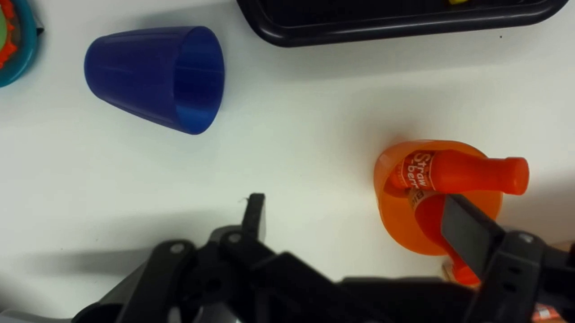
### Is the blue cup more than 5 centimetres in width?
yes

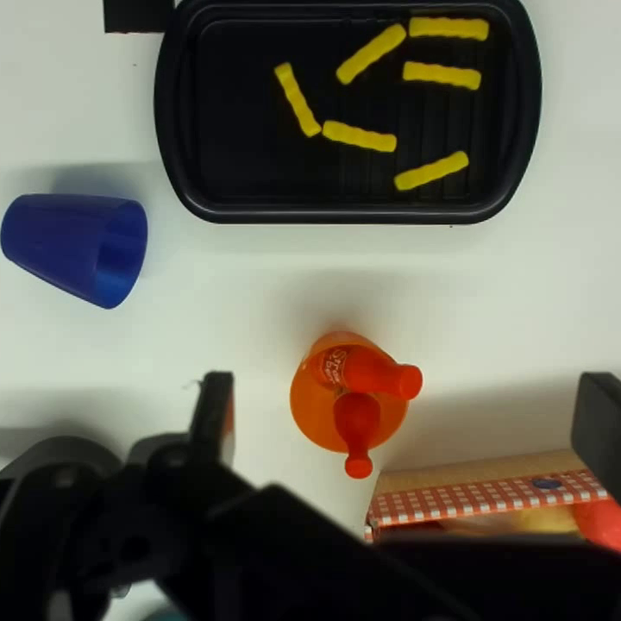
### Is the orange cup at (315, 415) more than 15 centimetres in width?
no

